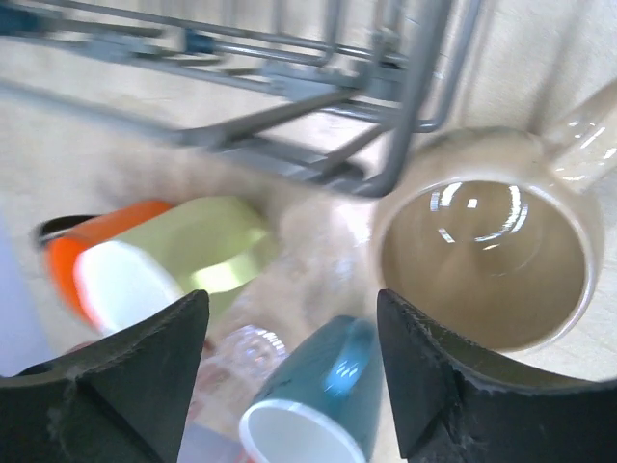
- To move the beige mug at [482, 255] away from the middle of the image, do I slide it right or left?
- right
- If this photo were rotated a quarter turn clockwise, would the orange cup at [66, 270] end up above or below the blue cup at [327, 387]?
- above
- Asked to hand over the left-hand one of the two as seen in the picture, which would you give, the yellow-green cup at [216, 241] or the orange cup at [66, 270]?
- the orange cup
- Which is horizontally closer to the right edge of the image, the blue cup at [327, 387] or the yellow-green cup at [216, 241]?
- the blue cup
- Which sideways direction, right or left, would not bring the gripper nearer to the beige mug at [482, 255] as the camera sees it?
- left
